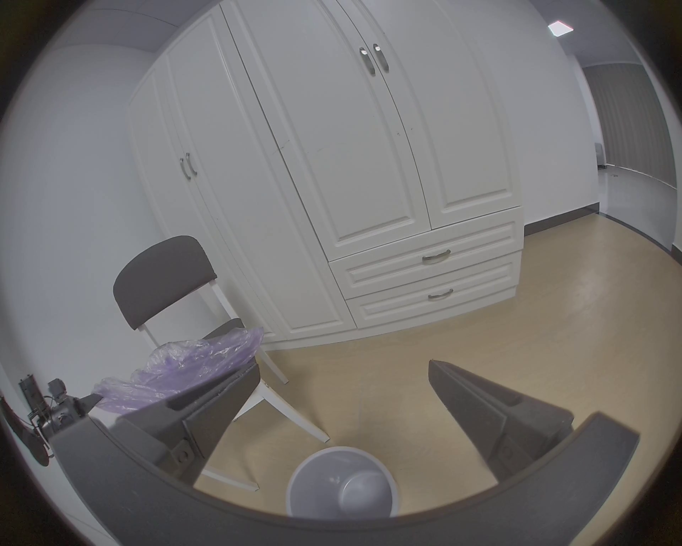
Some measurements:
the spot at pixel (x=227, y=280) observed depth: 32.0 inches.
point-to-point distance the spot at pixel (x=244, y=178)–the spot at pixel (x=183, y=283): 16.9 inches.
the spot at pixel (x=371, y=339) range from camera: 34.5 inches.
